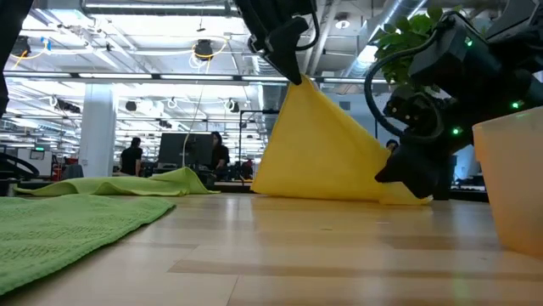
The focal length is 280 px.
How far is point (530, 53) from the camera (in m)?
0.294
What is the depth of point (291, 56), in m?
0.438
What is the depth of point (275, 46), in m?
0.353
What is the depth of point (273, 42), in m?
0.352
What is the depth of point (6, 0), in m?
0.375
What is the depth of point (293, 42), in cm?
41.2
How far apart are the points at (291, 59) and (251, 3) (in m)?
0.100
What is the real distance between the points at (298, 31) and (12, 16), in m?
0.402
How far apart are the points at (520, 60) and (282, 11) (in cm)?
29.5
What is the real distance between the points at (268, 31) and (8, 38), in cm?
37.3
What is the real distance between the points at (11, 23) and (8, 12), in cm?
1.5
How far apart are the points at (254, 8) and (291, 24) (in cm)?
8.1
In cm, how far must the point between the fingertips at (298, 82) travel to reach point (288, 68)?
3.4
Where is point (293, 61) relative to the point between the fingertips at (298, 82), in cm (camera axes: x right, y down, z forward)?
-1.1, -2.7, -2.7
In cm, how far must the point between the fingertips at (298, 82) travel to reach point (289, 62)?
4.1
